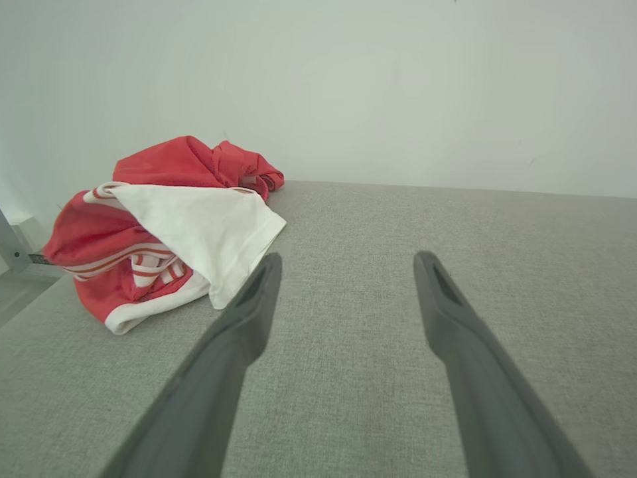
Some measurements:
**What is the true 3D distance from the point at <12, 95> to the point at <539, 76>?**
That's roughly 1.039 m.

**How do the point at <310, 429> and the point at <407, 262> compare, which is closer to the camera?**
Looks like the point at <310, 429>.

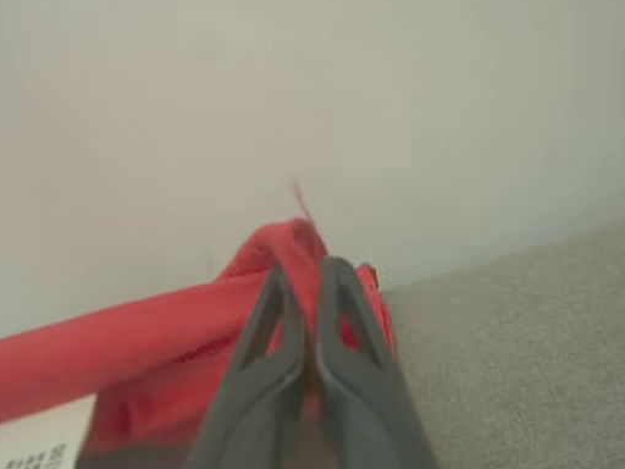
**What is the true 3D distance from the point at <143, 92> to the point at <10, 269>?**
That's roughly 0.213 m.

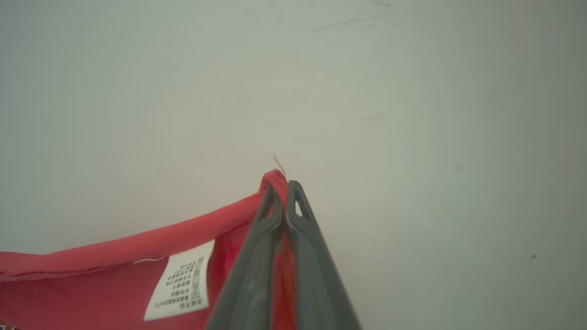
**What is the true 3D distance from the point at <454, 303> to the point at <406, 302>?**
That's roughly 0.061 m.

